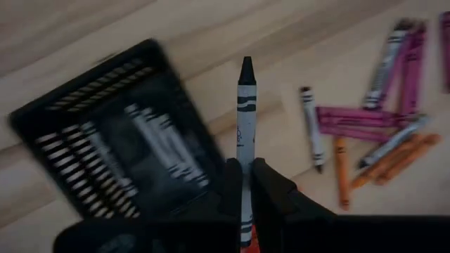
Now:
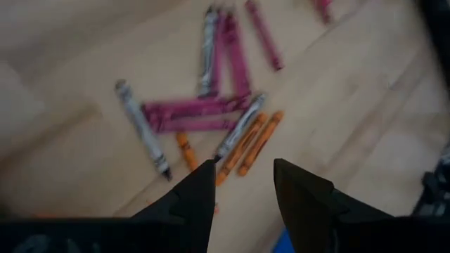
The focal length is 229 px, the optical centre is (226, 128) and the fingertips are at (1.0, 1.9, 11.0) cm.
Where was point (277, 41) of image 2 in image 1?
out of view
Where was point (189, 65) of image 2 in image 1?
[362, 77]
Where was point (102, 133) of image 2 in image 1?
[282, 125]
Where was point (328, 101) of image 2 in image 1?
out of view
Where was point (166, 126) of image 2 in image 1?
[331, 129]
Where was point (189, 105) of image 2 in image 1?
[354, 115]
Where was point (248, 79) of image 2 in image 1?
[416, 98]
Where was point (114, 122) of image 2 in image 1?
[292, 119]
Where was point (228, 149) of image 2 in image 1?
[375, 160]
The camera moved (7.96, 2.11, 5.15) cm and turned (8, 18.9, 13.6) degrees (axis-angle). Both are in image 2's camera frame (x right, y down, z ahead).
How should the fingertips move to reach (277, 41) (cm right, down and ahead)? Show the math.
In image 1: out of view, so can't triangulate
Depth by eye ≈ 26.0 cm
Right of the camera = (x − centre x) × depth ÷ focal length = (277 − 226) × 26.0 ÷ 229 = 5.8 cm
Down from the camera = (y − centre y) × depth ÷ focal length = (41 − 128) × 26.0 ÷ 229 = -9.9 cm
From the fingertips = (right, down, depth) − fingertips = (5.8, -9.9, 26.0) − (1.0, 1.9, 11.0) = (4.8, -11.8, 15.0) cm
Between the fingers? no
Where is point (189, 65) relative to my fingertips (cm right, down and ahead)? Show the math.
In image 1: (362, 77)
Lens distortion: small
Corrected for the turn = (362, 77) rotated by (-8, -18.9, -13.6) degrees = (263, 96)
Shift in x = 263 − 189 = 74 px
Pixels from centre = 263 − 226 = 37 px
Depth = (focal length × move right − pixels from centre × move ahead) ÷ shift = (229 × 7.96 − 37 × 5.15) ÷ 74 = (1822.84 − 190.55) ÷ 74 = 1632.29 ÷ 74 = 22.1 cm
Right of the camera = (x − centre x) × depth ÷ focal length = (189 − 226) × 22.1 ÷ 229 = -3.6 cm
Down from the camera = (y − centre y) × depth ÷ focal length = (65 − 128) × 22.1 ÷ 229 = -6.1 cm
From the fingertips = (right, down, depth) − fingertips = (-3.6, -6.1, 22.1) − (1.0, 1.9, 11.0) = (-4.6, -8.0, 11.1) cm
Between the fingers? no
